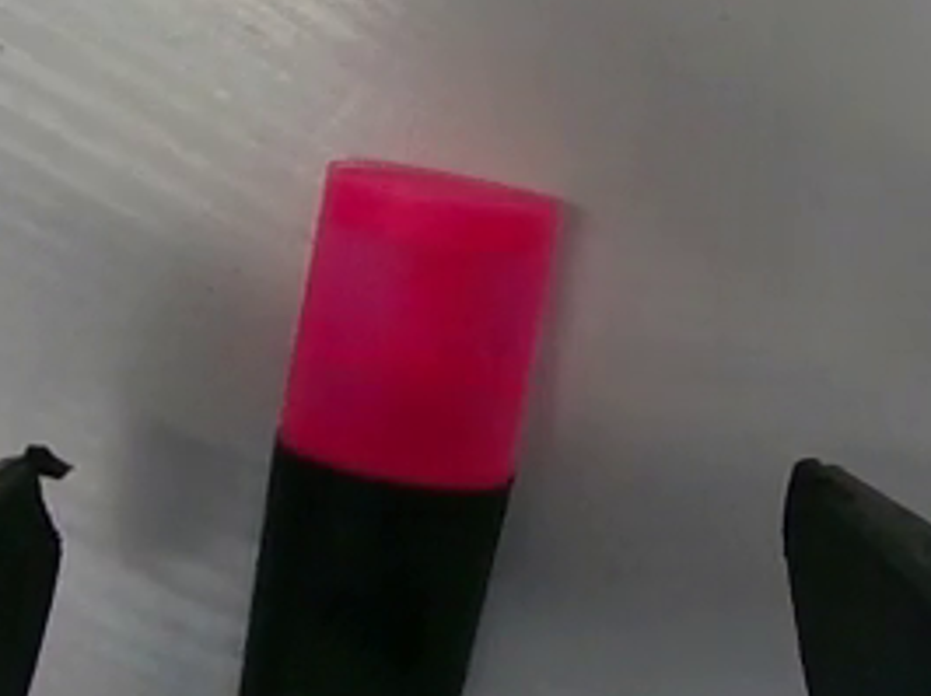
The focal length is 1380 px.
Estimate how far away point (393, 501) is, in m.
0.152
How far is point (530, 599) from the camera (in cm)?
17.2
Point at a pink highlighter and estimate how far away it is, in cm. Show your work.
Location: (432, 267)
Edge pixels: (261, 560), (481, 601)
Span in pixels = √((481 - 261)² + (601 - 560)²) = 224 px
Physical span ≈ 2.6 cm
Depth = focal length × physical span / span in pixels = 1380 × 2.6 / 224 = 16.0 cm
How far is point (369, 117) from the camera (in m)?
0.158
